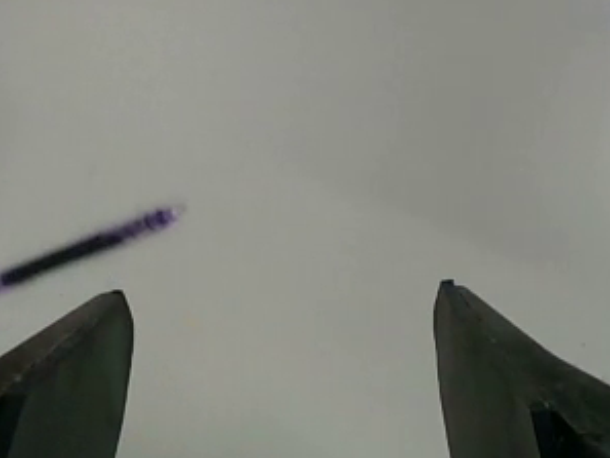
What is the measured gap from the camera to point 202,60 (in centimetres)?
40.3

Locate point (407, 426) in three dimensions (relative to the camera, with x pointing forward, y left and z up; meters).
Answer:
(0.342, -0.043, -0.082)

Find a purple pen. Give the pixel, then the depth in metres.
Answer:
[81,251], 0.410 metres

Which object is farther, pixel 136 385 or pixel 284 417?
pixel 136 385

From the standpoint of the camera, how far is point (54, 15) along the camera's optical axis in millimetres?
439

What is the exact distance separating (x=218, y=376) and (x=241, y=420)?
22mm

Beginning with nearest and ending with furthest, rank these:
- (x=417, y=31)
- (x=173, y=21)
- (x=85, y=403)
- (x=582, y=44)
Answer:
(x=85, y=403)
(x=582, y=44)
(x=417, y=31)
(x=173, y=21)

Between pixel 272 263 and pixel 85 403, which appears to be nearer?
pixel 85 403

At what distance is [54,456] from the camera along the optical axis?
0.343ft

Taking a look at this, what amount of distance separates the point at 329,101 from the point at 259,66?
0.042 m

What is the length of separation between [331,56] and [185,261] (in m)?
0.119

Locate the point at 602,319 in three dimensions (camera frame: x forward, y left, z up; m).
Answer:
(0.322, -0.118, -0.036)

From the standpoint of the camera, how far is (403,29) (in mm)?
368

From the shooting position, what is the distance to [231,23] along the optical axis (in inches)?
15.77

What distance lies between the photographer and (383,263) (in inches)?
14.00

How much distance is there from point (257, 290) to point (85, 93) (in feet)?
0.477

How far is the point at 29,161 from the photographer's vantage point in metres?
0.430

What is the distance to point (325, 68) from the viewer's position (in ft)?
1.244
